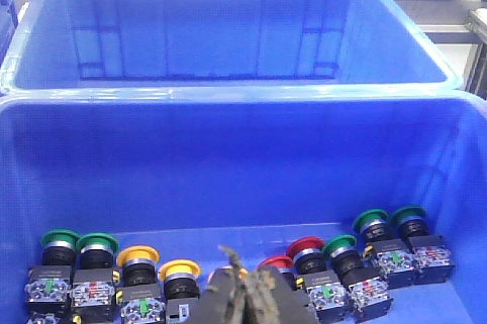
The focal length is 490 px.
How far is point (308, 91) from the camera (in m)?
0.44
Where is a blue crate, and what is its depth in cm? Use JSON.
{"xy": [149, 28], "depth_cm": 69.7}
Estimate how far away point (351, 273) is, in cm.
45.8
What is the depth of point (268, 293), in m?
0.10
